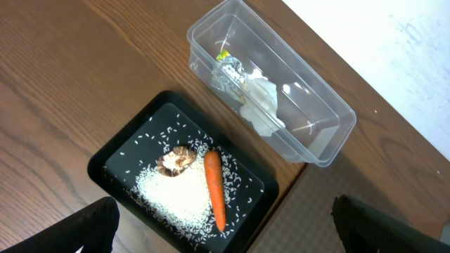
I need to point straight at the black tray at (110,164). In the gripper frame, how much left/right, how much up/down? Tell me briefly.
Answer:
You'd move 19.0cm left and 14.5cm down.
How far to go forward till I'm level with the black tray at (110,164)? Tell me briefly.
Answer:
About 23.4cm, forward only.
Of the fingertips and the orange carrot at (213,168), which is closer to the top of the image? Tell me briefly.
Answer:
The orange carrot at (213,168) is closer to the top edge than the fingertips.
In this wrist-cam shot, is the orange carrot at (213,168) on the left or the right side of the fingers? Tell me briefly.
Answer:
Looks like left.
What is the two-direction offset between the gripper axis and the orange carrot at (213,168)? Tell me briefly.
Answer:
It's 2.3cm left and 16.1cm down in the gripper's frame.
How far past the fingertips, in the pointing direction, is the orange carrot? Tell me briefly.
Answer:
Something like 24.6cm.
